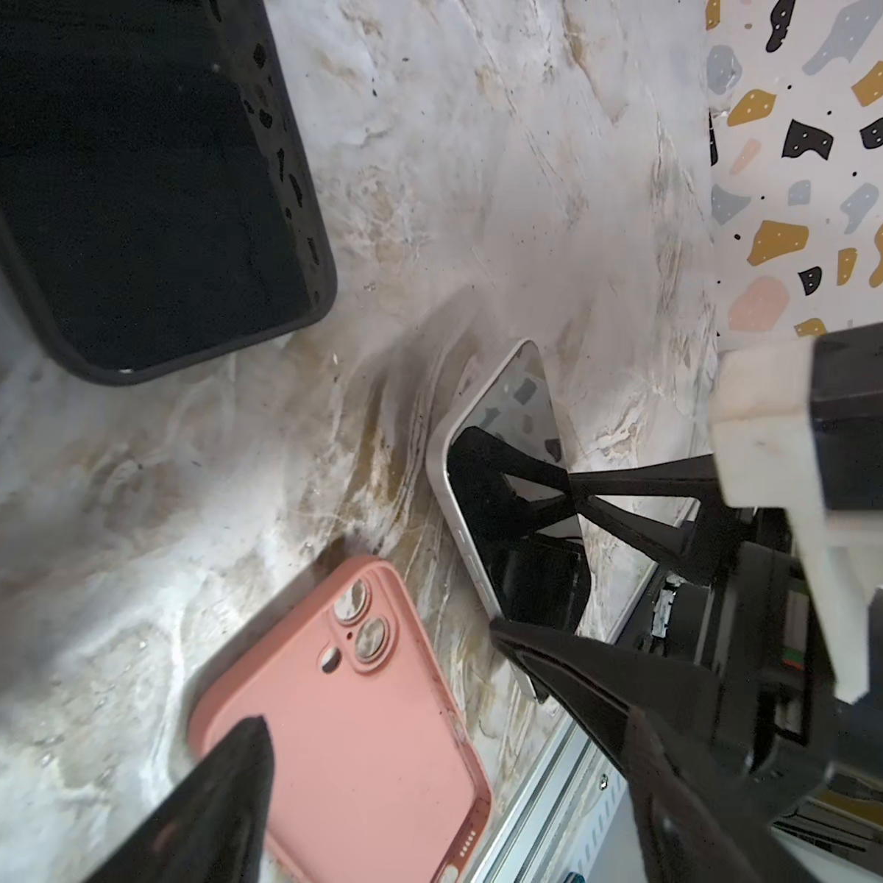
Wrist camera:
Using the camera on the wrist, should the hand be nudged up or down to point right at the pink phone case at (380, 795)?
down
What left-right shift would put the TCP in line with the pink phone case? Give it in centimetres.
left by 2.5 cm
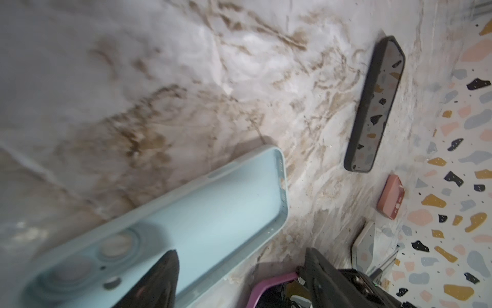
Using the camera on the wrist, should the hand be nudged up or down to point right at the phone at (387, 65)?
up
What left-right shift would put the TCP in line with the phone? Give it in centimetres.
right by 17.3 cm
